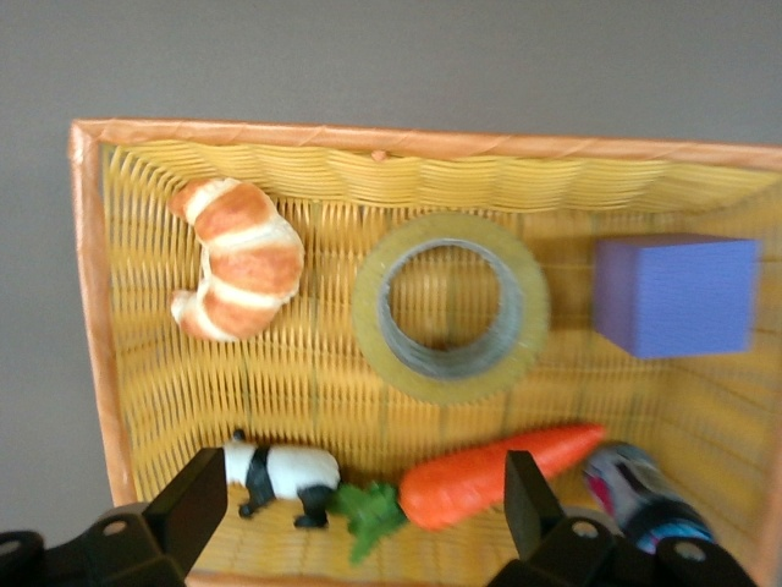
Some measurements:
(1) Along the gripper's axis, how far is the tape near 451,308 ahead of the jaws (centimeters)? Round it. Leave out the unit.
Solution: 16
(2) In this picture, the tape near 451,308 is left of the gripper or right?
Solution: right
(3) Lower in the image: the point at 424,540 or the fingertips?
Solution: the point at 424,540
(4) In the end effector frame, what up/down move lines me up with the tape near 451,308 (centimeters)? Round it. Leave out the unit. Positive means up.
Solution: 4
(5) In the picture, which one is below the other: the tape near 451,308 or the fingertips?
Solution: the fingertips
